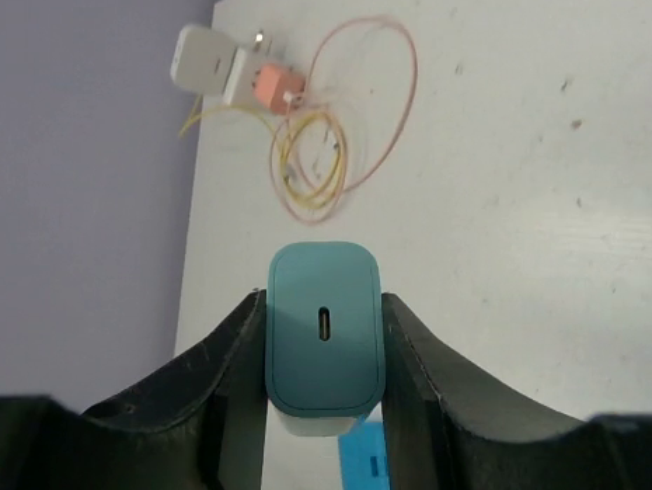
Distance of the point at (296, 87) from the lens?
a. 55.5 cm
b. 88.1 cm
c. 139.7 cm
a. 55.5 cm
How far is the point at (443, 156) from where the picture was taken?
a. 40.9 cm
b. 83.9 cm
a. 40.9 cm
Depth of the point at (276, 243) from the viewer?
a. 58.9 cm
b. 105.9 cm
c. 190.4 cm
a. 58.9 cm
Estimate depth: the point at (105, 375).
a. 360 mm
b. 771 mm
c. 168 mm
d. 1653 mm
b. 771 mm
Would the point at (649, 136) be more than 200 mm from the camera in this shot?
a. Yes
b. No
a. Yes
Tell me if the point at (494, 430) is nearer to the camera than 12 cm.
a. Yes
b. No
a. Yes
